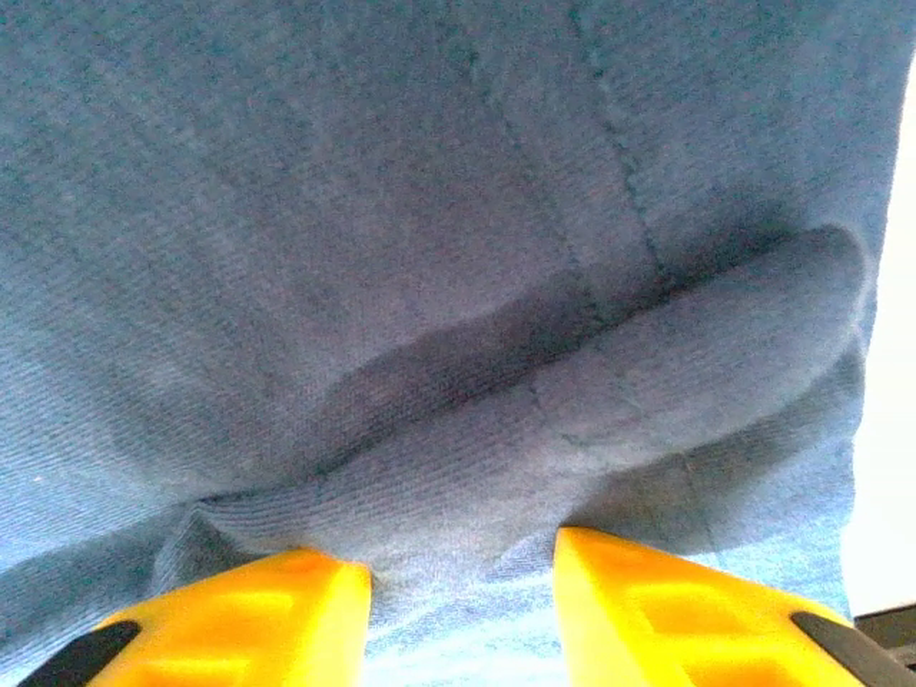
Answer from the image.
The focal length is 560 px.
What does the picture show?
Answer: A close view of blue-grey fabric with a raised fold and lines of stitching, with two yellow-orange gripper fingers at the bottom edge.
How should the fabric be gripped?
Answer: Pinch the raised fold gently.
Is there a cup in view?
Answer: No, there isn't.
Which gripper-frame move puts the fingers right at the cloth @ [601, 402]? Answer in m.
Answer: Right: 0.016 m / up: 0.037 m / back: 0.012 m
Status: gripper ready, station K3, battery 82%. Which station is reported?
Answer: K3
